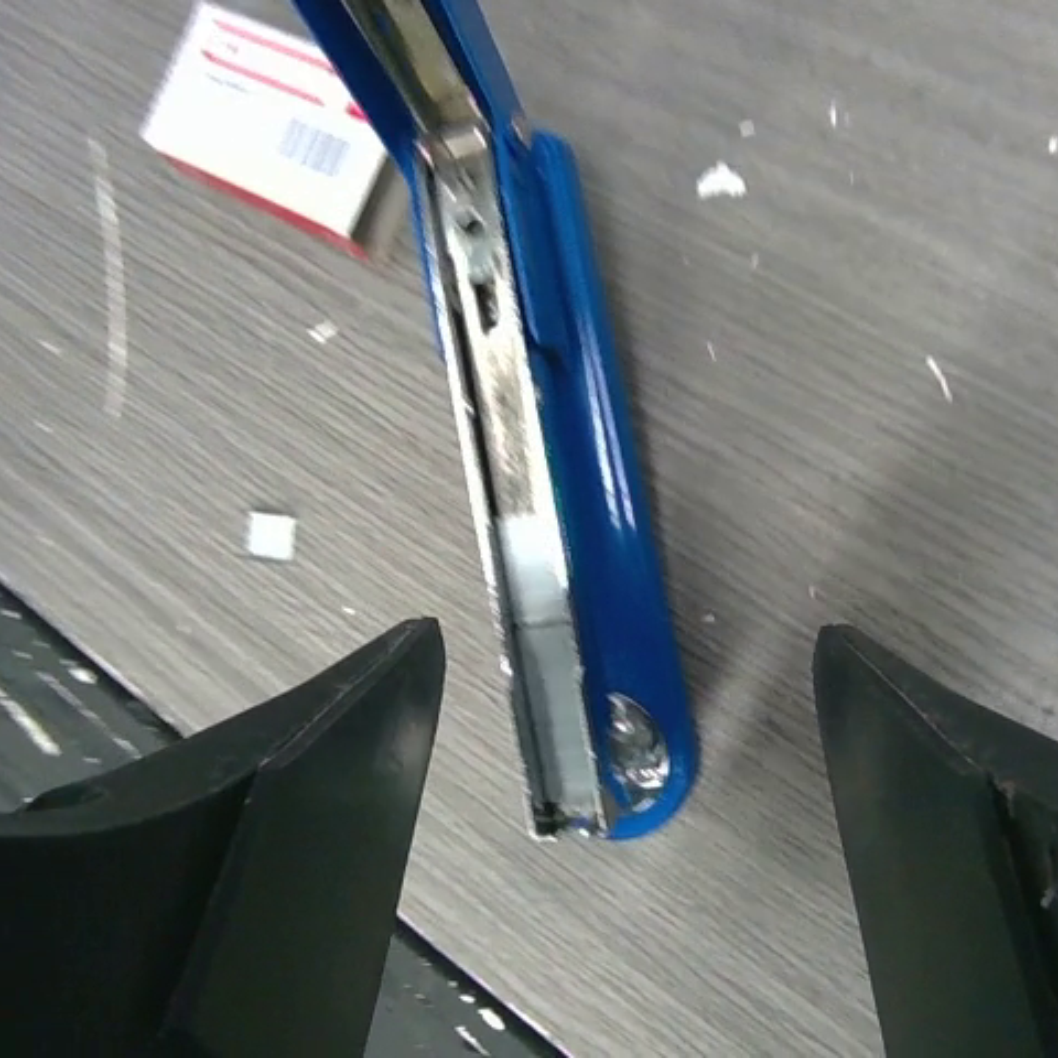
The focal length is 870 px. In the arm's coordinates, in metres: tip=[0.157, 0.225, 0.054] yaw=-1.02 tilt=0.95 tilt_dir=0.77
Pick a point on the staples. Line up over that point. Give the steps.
Staples: at (538, 589)
Spot straight below the gripper: (681, 628)
Gap right in the picture ≈ -0.022 m
Gap up in the picture ≈ 0.009 m
Picture right, in the arm's axes = (cos(yaw), sin(yaw)) = (cos(-1.02), sin(-1.02)) = (0.523, -0.852)
Picture up, in the arm's axes = (-sin(yaw), cos(yaw)) = (0.852, 0.523)
Move = gap right × picture right + gap up × picture up = -0.022 × (0.523, -0.852) + 0.009 × (0.852, 0.523) = (-0.004, 0.023) m
New position = tip + move = (0.157, 0.225) + (-0.004, 0.023) = (0.153, 0.248) m
Length of the move = √((-0.004)² + 0.023²) = 0.023 m
Lined up before the move (within 0.02 m)? 0.023 ≥ 0.02, so no
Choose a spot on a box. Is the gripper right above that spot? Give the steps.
Box: at (267, 111)
Spot straight below the gripper: (681, 628)
Gap right in the picture ≈ -0.098 m
Gap up in the picture ≈ 0.123 m
Picture right, in the arm's axes = (cos(yaw), sin(yaw)) = (cos(-1.02), sin(-1.02)) = (0.523, -0.852)
Picture up, in the arm's axes = (-sin(yaw), cos(yaw)) = (0.852, 0.523)
Move = gap right × picture right + gap up × picture up = -0.098 × (0.523, -0.852) + 0.123 × (0.852, 0.523) = (0.054, 0.148) m
New position = tip + move = (0.157, 0.225) + (0.054, 0.148) = (0.211, 0.373) m
Length of the move = √(0.054² + 0.148²) = 0.158 m
Lined up (within 0.02 m)? 0.158 ≥ 0.02, so no
